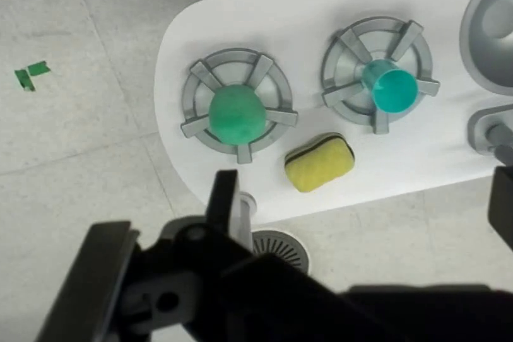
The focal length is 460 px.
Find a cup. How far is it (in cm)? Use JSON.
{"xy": [390, 86], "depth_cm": 47.3}
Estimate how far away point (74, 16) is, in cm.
93.3
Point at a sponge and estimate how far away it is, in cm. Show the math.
Location: (319, 162)
Endpoints: (287, 178), (349, 147)
Apparent size = sqrt((349 - 287)^2 + (178 - 147)^2) = 69 px
Physical size: about 8.5 cm
Depth = focal length * physical size / apparent size = 460 * 8.5 / 69 = 56.7 cm
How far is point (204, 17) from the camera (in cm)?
52.2
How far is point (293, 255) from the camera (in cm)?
120.3
